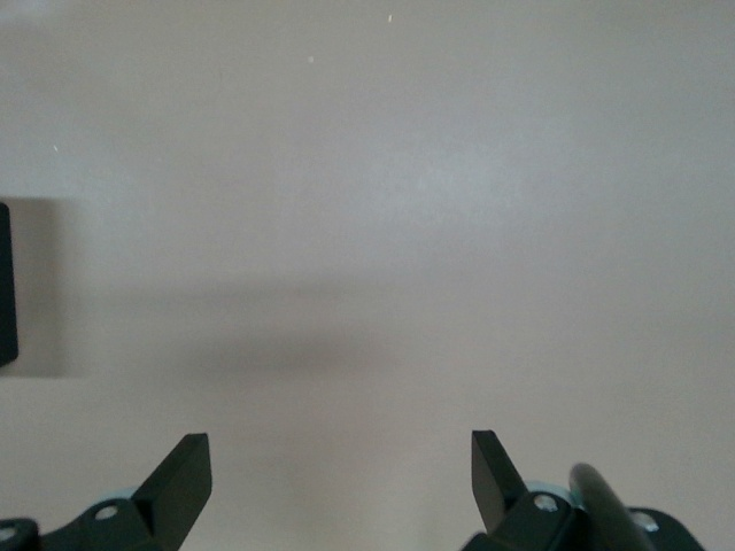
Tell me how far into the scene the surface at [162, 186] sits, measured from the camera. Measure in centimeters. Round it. 60 cm from the camera.
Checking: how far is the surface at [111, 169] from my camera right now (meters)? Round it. The surface at [111, 169] sits about 0.60 m away.
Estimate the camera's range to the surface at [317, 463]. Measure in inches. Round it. Depth: 25 in.
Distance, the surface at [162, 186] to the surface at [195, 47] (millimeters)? About 187 mm.
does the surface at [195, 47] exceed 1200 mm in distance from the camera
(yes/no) no
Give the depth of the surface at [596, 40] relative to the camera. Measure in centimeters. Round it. It's about 57 cm away.
